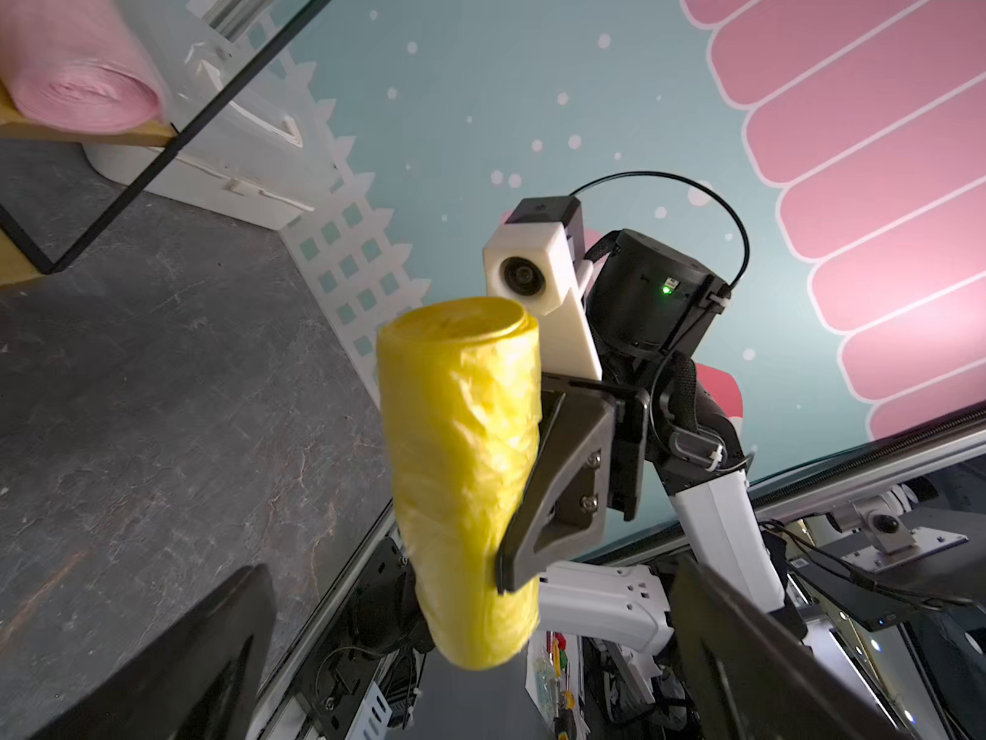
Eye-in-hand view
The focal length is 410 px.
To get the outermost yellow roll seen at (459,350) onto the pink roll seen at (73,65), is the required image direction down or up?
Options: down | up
up
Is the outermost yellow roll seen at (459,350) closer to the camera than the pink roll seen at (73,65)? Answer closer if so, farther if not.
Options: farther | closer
closer
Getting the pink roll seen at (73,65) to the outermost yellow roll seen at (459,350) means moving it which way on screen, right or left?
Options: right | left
right
